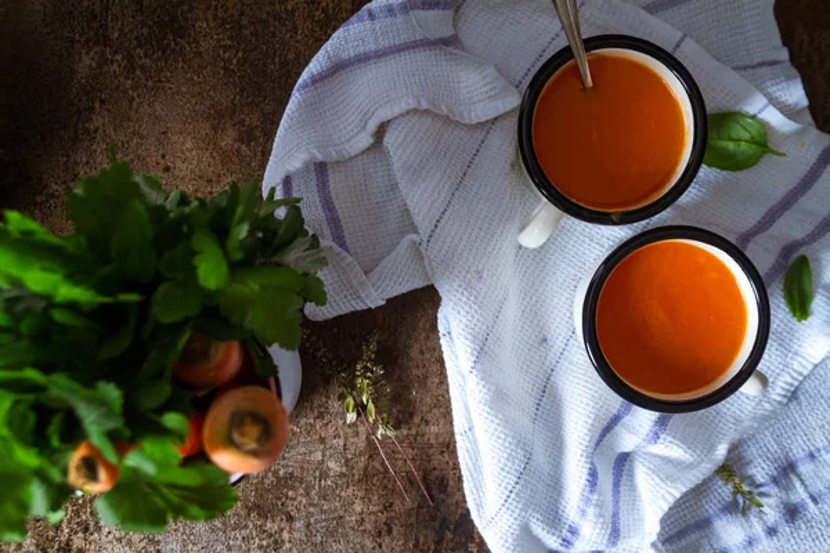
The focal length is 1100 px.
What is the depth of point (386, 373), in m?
0.562
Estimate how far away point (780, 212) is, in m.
0.537
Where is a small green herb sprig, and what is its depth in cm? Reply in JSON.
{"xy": [364, 398], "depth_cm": 54.9}
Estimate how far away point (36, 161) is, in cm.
57.4
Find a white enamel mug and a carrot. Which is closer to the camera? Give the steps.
White enamel mug: pixel (635, 212), depth ≈ 49.8 cm
Carrot: pixel (245, 430), depth ≈ 40.7 cm
Compare the depths: 40.7 < 49.8
Closer: carrot
